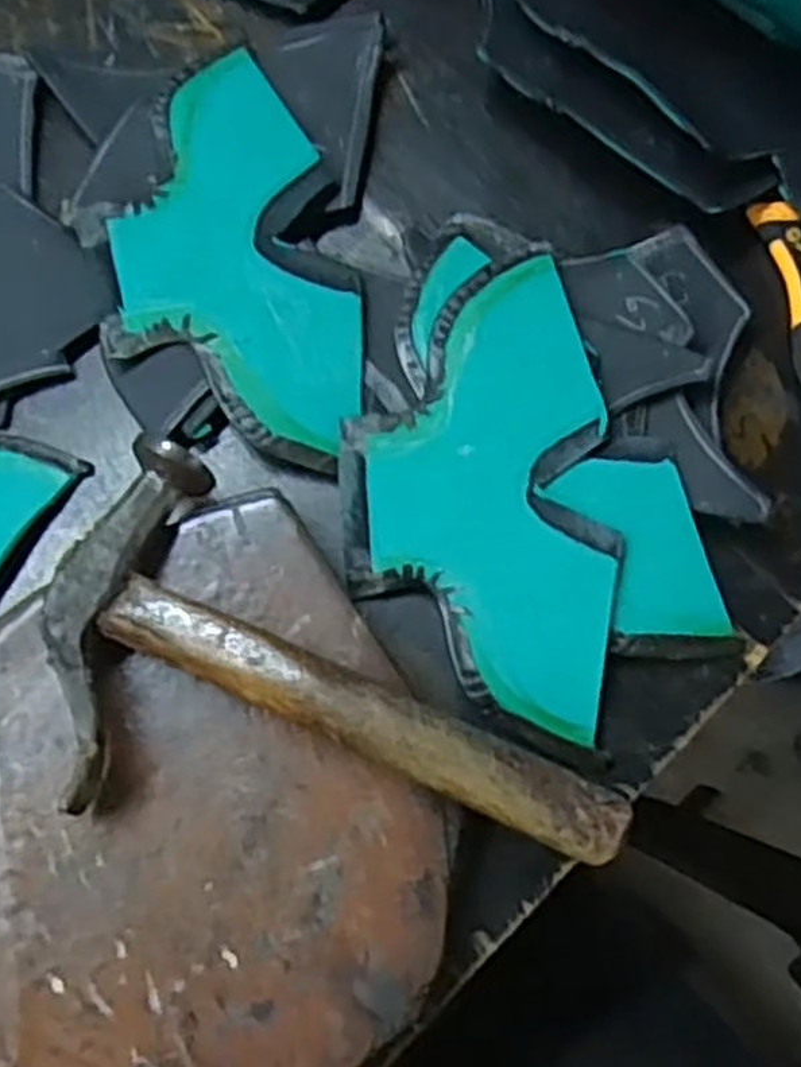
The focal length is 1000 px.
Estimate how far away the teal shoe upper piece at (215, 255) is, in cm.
36.2
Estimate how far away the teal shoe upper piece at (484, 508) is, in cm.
34.1
